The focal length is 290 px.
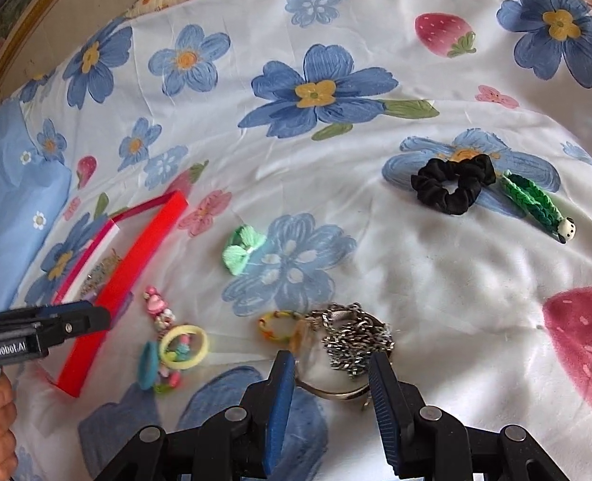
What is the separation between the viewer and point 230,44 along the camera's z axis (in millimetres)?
489

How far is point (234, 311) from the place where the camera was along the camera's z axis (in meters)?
0.213

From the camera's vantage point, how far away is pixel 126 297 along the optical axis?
0.283 metres

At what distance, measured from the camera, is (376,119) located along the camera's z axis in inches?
14.76

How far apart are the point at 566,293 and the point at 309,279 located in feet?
0.619

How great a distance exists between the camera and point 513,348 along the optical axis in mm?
112

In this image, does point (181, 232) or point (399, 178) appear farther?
point (181, 232)

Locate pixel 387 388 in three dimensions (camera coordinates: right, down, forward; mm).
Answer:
(30, 48, 83)

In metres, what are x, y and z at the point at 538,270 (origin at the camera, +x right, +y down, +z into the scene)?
(0.165, 0.014, 0.148)

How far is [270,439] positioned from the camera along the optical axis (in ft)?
0.220

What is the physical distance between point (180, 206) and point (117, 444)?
295 mm

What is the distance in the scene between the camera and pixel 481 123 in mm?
309

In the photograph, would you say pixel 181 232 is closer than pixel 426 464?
No

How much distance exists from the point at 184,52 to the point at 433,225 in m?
0.598

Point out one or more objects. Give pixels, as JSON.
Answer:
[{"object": "silver chain", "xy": [354, 338]}]

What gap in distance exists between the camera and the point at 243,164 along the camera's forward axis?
1.271 feet

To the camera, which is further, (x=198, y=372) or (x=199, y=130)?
(x=199, y=130)

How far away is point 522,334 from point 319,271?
0.146 meters
